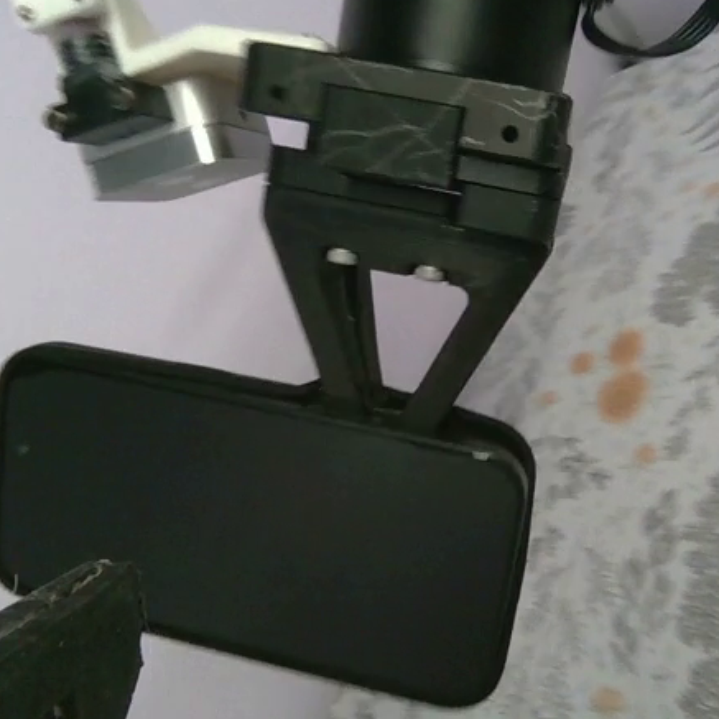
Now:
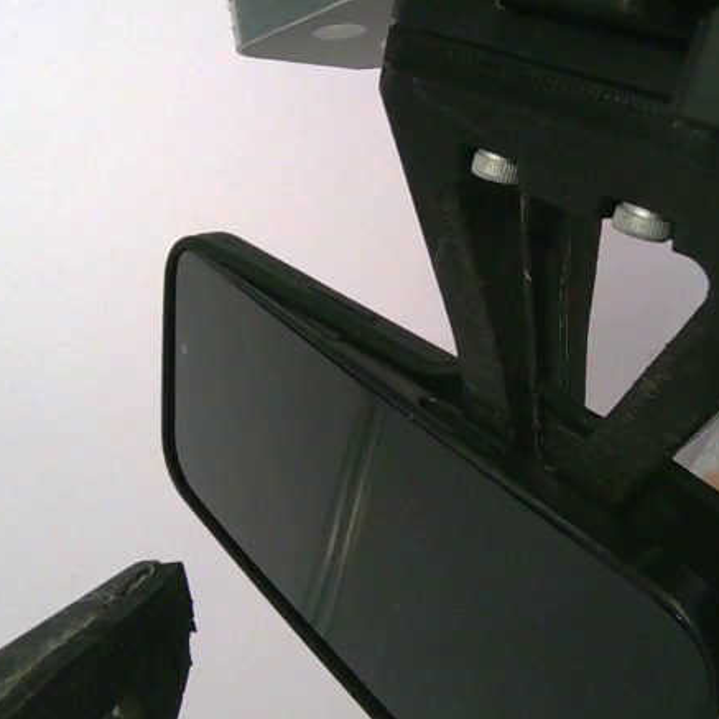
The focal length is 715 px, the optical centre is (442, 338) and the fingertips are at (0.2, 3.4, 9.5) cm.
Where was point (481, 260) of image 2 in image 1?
[332, 311]
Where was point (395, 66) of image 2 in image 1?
[275, 207]
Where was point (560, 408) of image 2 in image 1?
[378, 396]
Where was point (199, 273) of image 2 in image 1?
[50, 378]
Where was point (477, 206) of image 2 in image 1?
[325, 279]
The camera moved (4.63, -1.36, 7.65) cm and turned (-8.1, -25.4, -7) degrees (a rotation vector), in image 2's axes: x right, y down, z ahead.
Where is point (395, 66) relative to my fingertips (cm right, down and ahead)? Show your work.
Match in image 1: (275, 207)
Lens distortion: small
Without the rotation = (275, 207) rotated by (8.1, 25.4, 7) degrees = (622, 97)
Shift in x = 622 - 395 = 227 px
Pixels from centre = 622 - 442 = 180 px
Depth = (focal length × move right - pixels from centre × move ahead) / shift = (715 × 4.63 - 180 × 7.65) / 227 = (3310.45 - 1377) / 227 = 1933.45 / 227 = 8.5 cm
Right of the camera = (x - centre x) × depth / focal length = (395 - 442) × 8.5 / 715 = -0.6 cm
Down from the camera = (y - centre y) × depth / focal length = (66 - 338) × 8.5 / 715 = -3.2 cm
Offset = (right, down, depth) - fingertips = (-0.6, -3.2, 8.5) - (0.2, 3.4, 9.5) = (-0.8, -6.6, -1.0) cm
If I closed now, would that point be between the fingertips? no
